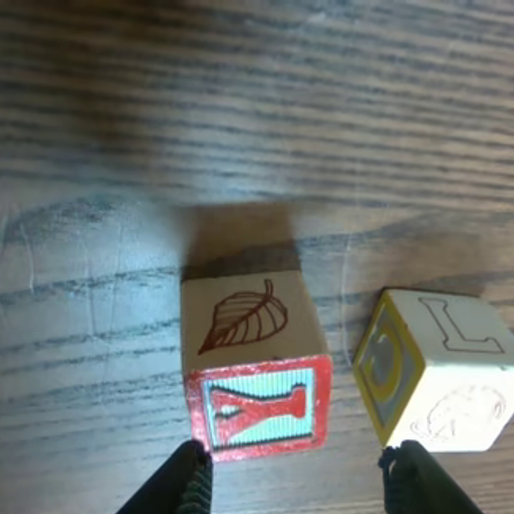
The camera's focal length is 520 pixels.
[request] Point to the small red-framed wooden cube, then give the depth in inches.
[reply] column 258, row 380, 4.0 inches
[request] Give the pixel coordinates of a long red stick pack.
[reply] No long red stick pack visible.
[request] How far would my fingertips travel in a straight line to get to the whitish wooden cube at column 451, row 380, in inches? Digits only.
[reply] 1.7
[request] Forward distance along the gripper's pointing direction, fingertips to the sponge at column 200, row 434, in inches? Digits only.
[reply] Can't see any sponge.
